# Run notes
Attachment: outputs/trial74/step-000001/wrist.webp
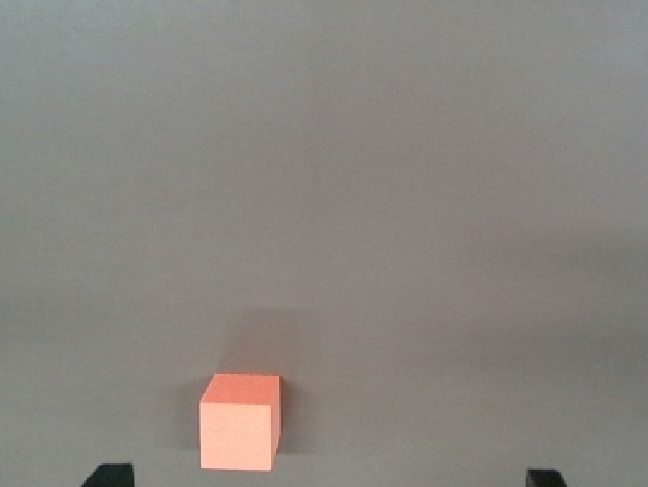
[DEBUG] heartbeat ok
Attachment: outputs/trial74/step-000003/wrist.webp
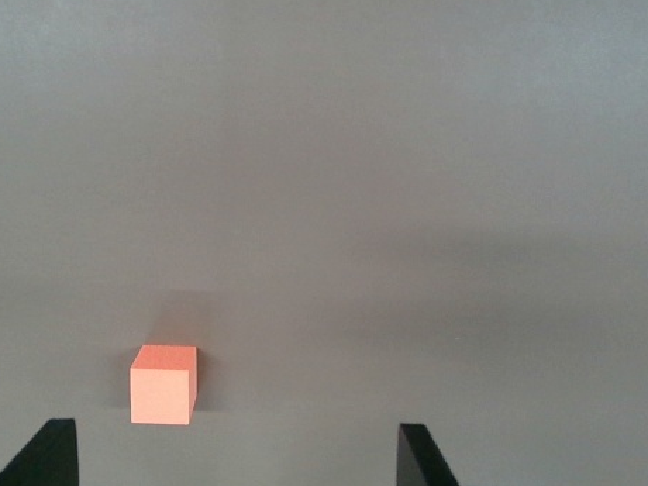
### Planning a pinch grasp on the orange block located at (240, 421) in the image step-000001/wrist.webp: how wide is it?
The orange block located at (240, 421) in the image step-000001/wrist.webp has a width of 6.8cm.

